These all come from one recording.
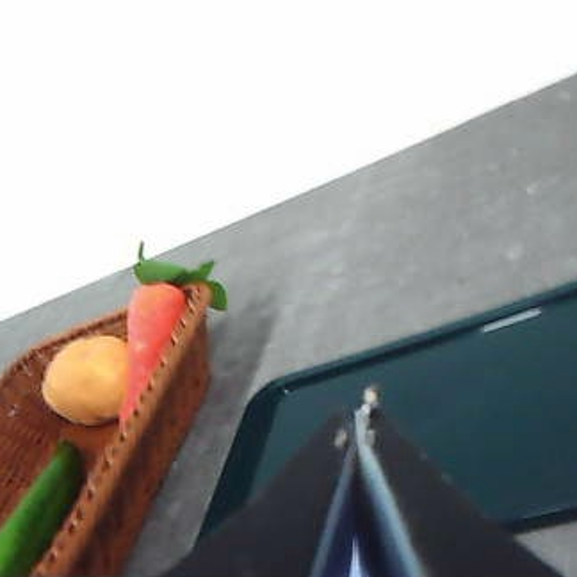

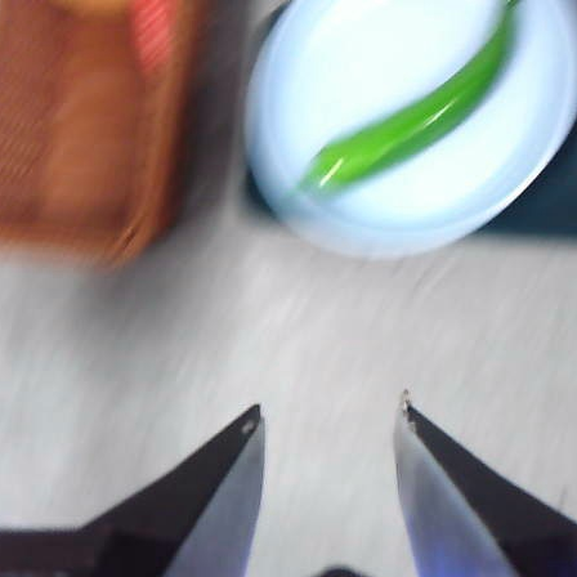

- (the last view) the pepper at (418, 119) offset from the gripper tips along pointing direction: 24.5 cm
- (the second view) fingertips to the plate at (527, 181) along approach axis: 21.1 cm
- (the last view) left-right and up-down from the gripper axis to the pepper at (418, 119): right 4.9 cm, up 5.2 cm
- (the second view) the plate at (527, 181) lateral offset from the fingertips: right 10.5 cm
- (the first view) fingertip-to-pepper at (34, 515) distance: 43.5 cm
